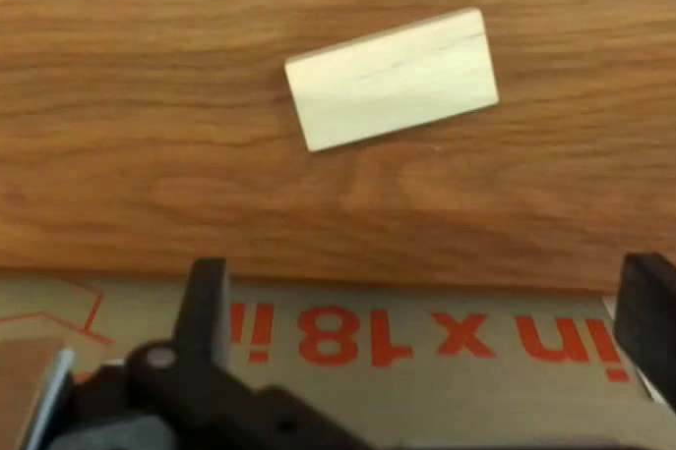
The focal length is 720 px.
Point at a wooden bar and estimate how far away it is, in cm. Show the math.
Position in the image: (393, 80)
Opposite edges: (295, 108), (490, 54)
Span in the image = √((490 − 295)² + (108 − 54)²) = 202 px
Actual span ≈ 6.3 cm
Depth = focal length × actual span ÷ span in the image = 720 × 6.3 ÷ 202 = 22.5 cm
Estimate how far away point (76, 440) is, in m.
0.107
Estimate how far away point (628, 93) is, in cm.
23.9
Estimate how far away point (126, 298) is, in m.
0.263
